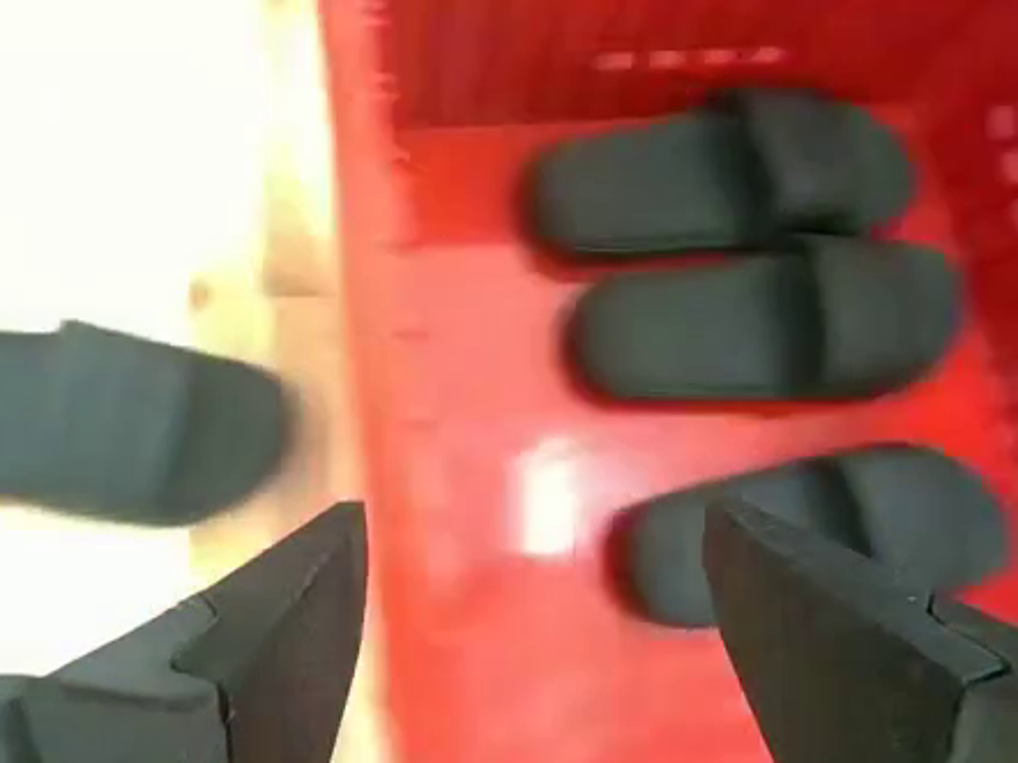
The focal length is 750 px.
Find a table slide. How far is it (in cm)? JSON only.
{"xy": [40, 422], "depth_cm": 34.2}
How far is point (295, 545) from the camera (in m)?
0.087
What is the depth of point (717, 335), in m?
0.449
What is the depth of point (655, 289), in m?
0.450
